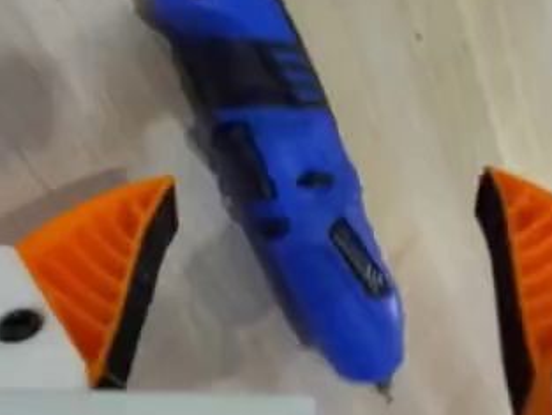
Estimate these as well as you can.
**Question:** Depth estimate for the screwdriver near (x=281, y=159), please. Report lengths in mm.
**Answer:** Somewhere near 236 mm.

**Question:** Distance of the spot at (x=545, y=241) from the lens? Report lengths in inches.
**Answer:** About 6.5 in from the camera.

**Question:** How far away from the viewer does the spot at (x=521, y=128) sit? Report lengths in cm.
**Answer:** I'd estimate 43.7 cm.

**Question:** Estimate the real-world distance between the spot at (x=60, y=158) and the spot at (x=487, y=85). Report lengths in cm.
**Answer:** 28.0 cm or so.

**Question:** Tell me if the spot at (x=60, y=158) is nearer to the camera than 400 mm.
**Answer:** Yes.

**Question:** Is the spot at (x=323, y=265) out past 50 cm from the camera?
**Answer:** No.

